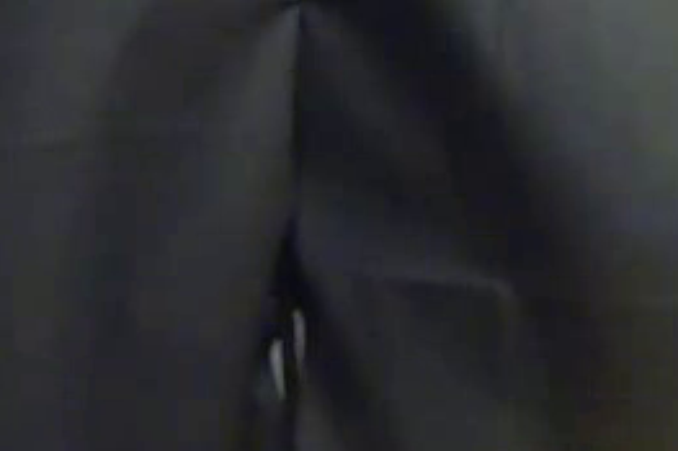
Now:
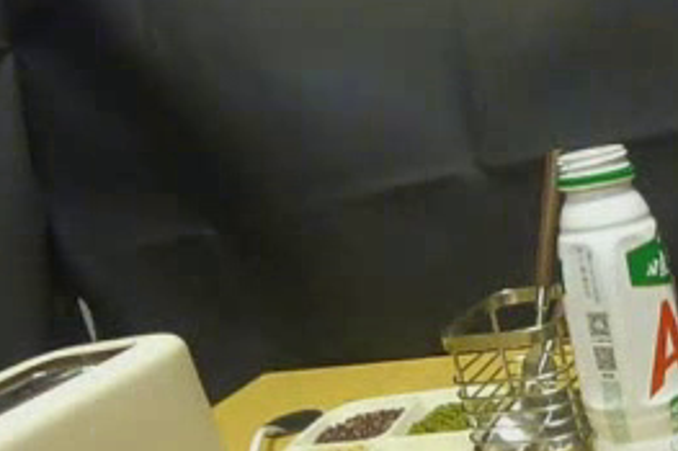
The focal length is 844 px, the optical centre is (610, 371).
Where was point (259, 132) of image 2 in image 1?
[607, 198]
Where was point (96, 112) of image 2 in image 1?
[395, 114]
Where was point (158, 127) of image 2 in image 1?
[475, 156]
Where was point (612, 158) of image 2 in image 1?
out of view
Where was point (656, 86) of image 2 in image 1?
out of view
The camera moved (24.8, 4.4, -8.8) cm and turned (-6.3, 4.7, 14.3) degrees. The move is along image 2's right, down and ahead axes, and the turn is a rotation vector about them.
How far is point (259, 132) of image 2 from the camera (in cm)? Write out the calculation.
Same point in image 1: (607, 198)
Lens distortion: too large to triangulate
Depth ≈ 78.1 cm
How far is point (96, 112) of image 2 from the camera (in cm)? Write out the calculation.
Same point in image 1: (395, 114)
Lens distortion: too large to triangulate
Depth ≈ 79.5 cm
